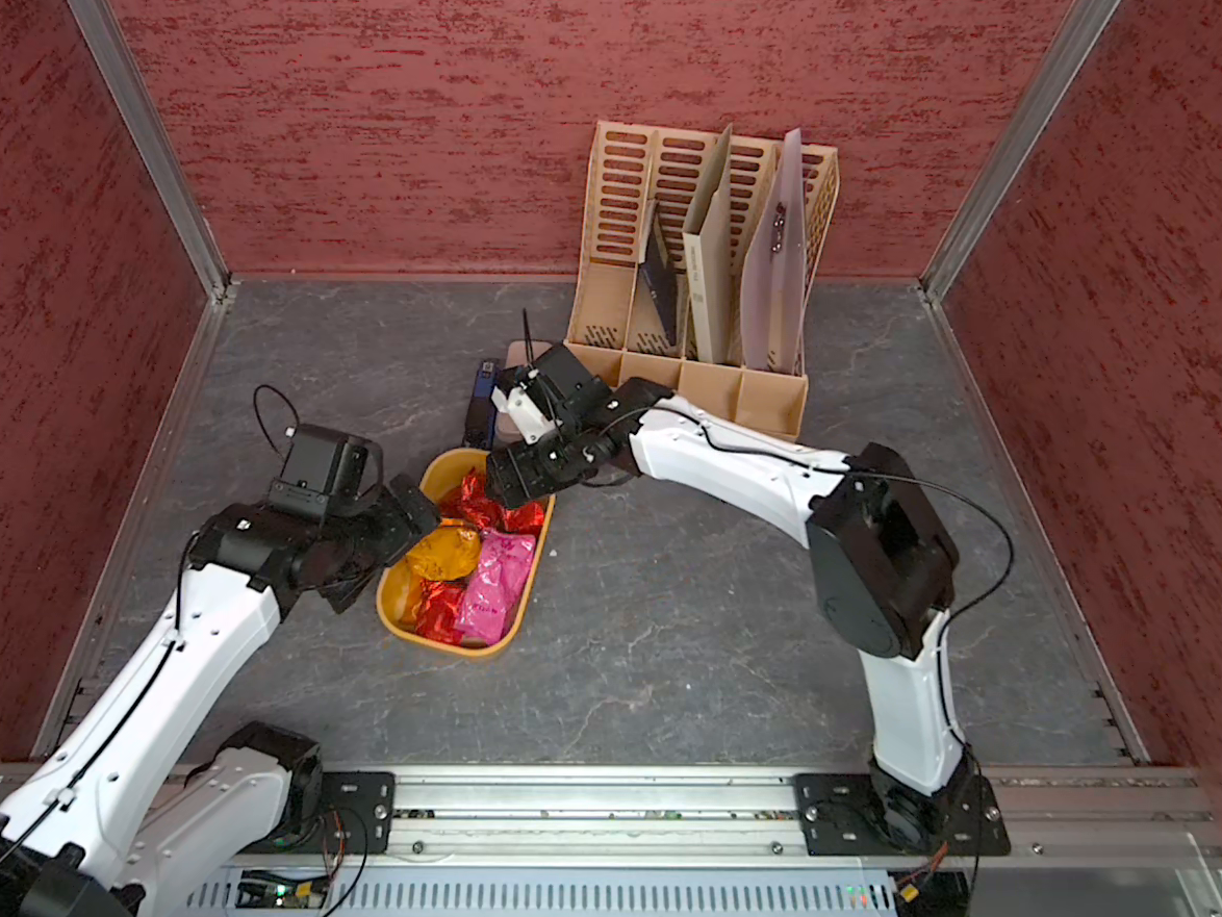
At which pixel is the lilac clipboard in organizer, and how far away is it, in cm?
(773, 279), 119.2 cm
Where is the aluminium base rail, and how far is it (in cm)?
(509, 820), 76.8 cm
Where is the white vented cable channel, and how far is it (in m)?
(317, 898), 0.722 m
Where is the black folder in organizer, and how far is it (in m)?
(663, 279), 1.039 m
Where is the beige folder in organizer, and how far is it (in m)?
(706, 232), 0.866 m
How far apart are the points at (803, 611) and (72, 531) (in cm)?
87.8
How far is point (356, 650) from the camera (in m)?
0.860
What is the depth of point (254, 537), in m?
0.547
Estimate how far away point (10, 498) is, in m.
0.796
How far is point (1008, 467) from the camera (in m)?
1.080
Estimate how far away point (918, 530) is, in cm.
53.8
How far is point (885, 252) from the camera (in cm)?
123.2
